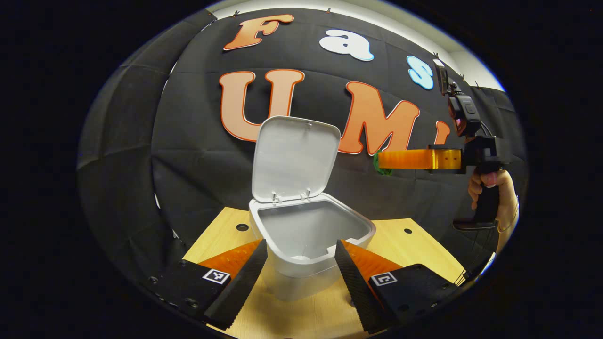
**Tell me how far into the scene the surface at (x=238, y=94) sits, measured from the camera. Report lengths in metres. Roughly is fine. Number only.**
0.45

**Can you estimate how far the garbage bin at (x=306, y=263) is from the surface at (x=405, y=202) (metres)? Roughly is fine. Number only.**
0.81

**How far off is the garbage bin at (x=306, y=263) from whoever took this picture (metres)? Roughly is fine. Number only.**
0.17

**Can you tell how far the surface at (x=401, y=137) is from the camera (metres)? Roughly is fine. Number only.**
0.52

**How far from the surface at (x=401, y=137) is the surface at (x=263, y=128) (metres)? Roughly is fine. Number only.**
0.57

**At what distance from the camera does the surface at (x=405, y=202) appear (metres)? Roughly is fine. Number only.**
0.71

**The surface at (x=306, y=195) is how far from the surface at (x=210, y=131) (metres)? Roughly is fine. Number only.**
0.46

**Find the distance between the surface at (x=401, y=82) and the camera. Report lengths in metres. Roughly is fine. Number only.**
0.43

